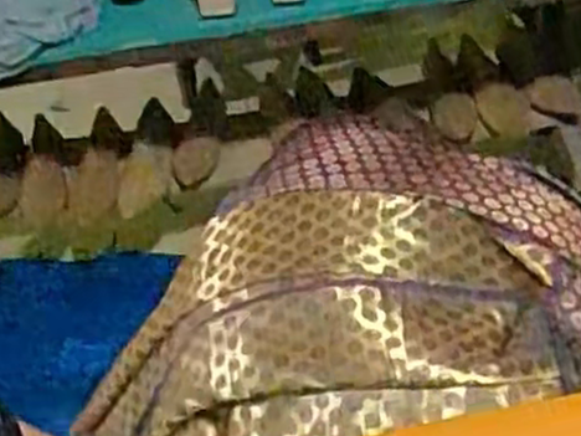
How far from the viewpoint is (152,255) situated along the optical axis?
5.955 ft

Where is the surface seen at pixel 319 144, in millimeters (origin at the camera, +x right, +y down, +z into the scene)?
(35, -87, 1143)

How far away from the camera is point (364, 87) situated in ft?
5.977

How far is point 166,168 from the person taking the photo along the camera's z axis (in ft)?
5.481

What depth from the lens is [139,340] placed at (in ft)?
3.776

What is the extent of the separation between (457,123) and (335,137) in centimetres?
60.2

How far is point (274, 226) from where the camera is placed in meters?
1.044

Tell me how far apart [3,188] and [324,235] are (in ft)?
2.792

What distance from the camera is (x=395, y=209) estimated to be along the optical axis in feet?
3.339

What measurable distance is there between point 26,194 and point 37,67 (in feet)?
1.440

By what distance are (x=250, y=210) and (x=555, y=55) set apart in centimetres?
71.8

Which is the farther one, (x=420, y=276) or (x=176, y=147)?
(x=176, y=147)

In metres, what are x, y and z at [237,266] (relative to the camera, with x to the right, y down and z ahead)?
(-0.055, 0.051, 1.042)

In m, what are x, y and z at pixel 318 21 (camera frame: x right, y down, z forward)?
(0.038, -0.260, 1.279)

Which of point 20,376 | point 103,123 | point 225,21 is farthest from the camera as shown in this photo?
point 103,123

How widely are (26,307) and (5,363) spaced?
9.4 centimetres

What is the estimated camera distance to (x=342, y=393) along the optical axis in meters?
0.899

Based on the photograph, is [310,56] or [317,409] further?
[310,56]

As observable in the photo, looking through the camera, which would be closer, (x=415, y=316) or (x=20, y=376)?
(x=415, y=316)

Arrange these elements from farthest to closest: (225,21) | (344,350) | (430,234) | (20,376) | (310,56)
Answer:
(310,56)
(20,376)
(225,21)
(430,234)
(344,350)

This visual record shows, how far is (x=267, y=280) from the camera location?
3.290 ft

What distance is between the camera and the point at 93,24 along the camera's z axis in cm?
128.3

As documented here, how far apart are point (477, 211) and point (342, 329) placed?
0.221 m
